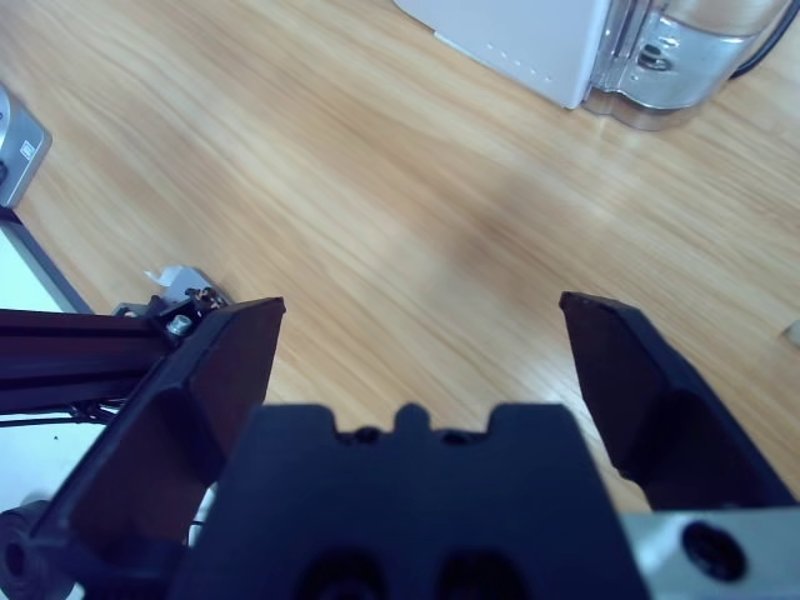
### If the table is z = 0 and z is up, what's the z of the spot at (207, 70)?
Measured up from the table, the spot at (207, 70) is at 0 cm.

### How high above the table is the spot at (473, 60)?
Measured up from the table, the spot at (473, 60) is at 0 cm.

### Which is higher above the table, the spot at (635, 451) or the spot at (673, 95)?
The one that's higher is the spot at (635, 451).

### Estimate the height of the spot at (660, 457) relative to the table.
The spot at (660, 457) is 18 cm above the table.

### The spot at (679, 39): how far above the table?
The spot at (679, 39) is 7 cm above the table.

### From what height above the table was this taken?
The lens's height over the table is 27 cm.

